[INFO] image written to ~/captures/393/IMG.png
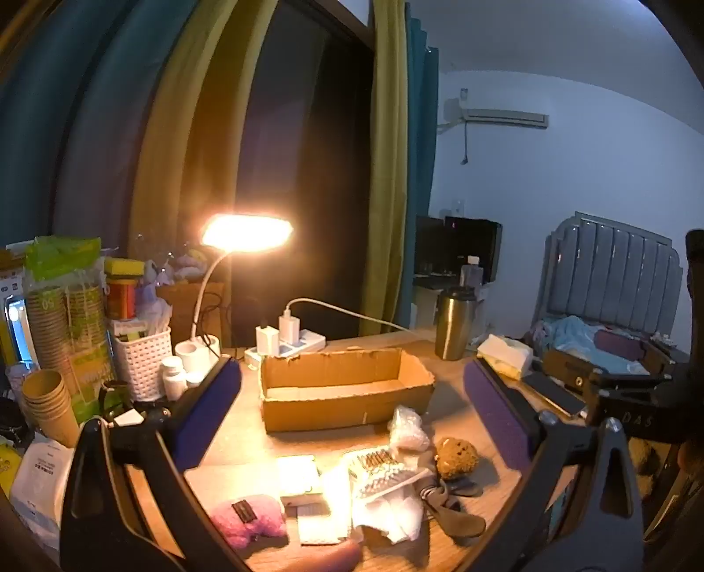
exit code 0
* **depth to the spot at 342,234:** 116.0 centimeters
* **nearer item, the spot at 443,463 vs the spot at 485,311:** the spot at 443,463
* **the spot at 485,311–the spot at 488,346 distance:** 172.4 centimeters
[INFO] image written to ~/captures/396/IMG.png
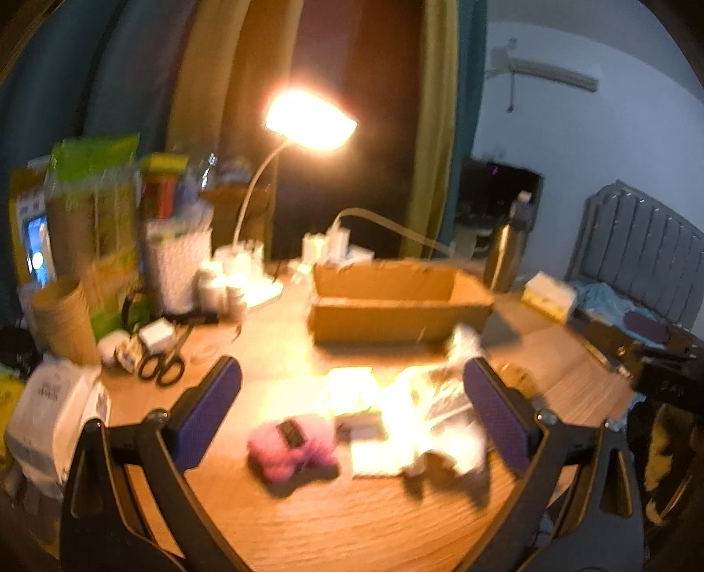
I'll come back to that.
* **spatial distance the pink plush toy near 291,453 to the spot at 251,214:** 39.5 centimeters
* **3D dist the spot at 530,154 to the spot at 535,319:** 187.7 centimeters
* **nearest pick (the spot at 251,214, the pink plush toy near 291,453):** the pink plush toy near 291,453
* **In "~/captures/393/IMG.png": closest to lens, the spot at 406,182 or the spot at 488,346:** the spot at 488,346
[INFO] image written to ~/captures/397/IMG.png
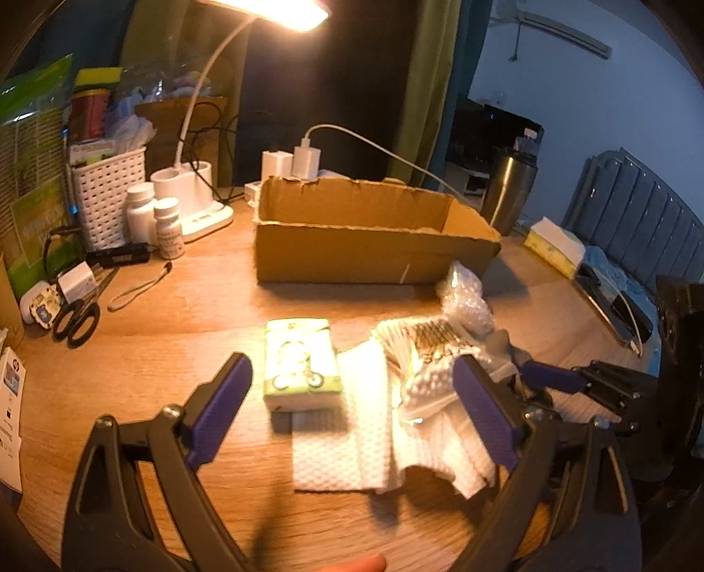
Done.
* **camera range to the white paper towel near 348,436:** 14.6 centimeters
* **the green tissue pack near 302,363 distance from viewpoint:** 15.5 centimeters
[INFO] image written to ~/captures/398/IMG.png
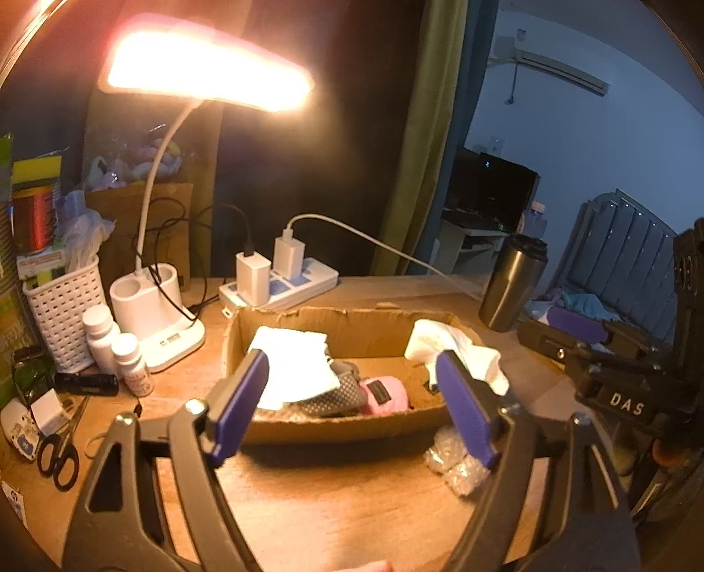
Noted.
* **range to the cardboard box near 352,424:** 17.9 centimeters
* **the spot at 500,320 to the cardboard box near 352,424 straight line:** 35.2 centimeters
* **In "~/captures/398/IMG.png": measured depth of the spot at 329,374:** 18.5 centimeters
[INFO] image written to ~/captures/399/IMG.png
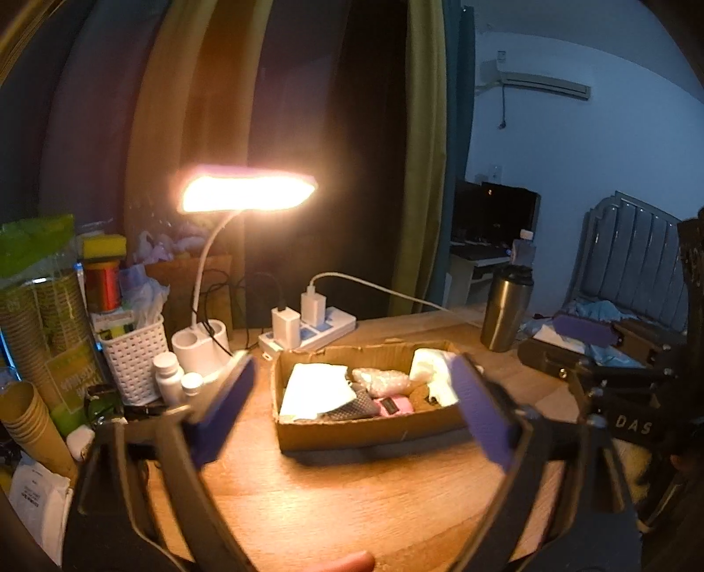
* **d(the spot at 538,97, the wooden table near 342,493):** 251.2 centimeters
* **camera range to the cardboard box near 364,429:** 25.3 centimeters
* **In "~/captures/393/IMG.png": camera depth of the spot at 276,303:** 97.0 centimeters
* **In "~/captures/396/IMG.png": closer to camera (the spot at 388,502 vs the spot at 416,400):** the spot at 388,502
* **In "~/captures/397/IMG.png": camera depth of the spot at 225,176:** 47.8 centimeters
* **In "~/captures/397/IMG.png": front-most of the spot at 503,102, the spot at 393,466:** the spot at 393,466
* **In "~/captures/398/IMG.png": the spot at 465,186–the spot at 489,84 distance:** 99.9 centimeters
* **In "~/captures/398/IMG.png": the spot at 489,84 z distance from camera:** 145.6 centimeters
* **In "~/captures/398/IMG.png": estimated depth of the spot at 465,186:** 152.6 centimeters
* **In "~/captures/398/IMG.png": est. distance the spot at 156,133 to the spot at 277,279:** 29.6 centimeters
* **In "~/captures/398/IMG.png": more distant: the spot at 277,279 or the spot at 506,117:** the spot at 506,117
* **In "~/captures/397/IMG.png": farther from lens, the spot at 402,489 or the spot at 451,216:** the spot at 451,216
